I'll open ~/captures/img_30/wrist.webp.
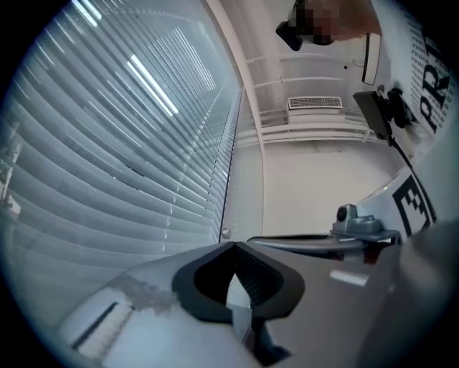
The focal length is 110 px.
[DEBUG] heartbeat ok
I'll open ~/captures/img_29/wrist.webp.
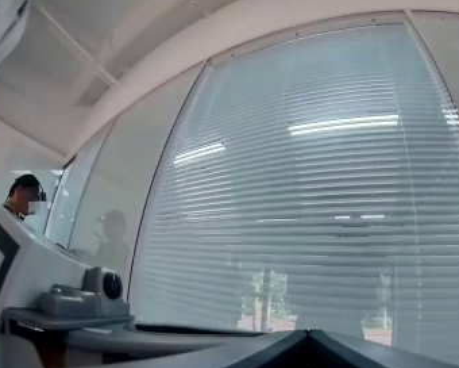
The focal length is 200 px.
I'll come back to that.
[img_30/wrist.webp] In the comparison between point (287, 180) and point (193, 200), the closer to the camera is point (193, 200).
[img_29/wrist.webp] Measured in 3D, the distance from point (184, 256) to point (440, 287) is sixty-eight centimetres.
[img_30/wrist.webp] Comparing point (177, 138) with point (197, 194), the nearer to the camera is point (177, 138).
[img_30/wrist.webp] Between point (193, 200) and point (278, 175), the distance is one hundred sixty-nine centimetres.
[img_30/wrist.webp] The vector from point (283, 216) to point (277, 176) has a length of sixty-four centimetres.
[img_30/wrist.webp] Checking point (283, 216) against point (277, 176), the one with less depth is point (283, 216).
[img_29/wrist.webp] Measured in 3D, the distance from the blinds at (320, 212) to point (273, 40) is ninety-four centimetres.
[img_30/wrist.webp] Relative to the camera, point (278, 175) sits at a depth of one hundred sixty-nine centimetres.
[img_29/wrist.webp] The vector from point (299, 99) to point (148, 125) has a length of eighty-nine centimetres.
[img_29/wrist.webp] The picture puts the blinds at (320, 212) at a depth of forty-four centimetres.
